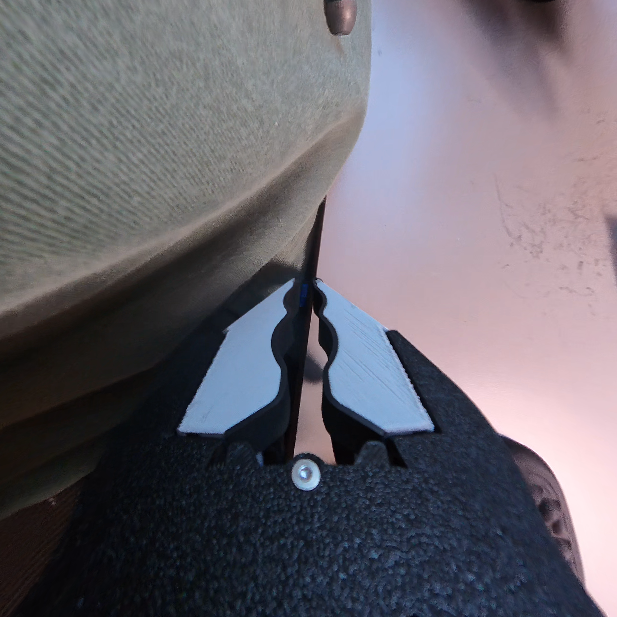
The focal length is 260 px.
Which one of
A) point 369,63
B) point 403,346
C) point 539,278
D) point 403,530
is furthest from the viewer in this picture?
point 539,278

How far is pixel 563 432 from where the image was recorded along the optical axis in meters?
0.17

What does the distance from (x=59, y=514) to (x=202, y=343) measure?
0.426ft

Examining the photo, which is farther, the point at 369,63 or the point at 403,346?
the point at 369,63

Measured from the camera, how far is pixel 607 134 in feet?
0.64

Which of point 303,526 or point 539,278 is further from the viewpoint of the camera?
point 539,278

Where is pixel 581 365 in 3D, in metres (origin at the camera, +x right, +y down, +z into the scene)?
(0.190, 0.040, 0.180)

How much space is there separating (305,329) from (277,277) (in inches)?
1.37

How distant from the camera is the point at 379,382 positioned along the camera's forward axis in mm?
77

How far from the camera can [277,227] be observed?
118 mm

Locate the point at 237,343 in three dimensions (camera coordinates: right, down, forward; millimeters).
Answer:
(-25, 12, 91)

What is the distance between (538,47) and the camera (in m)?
0.19

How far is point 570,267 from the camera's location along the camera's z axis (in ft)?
0.60

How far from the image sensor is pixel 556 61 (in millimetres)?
192

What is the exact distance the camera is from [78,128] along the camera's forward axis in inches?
1.74

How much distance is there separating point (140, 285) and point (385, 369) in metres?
0.08

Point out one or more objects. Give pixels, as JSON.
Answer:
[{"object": "small blue pin", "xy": [303, 295]}]

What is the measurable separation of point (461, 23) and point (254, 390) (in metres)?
0.28
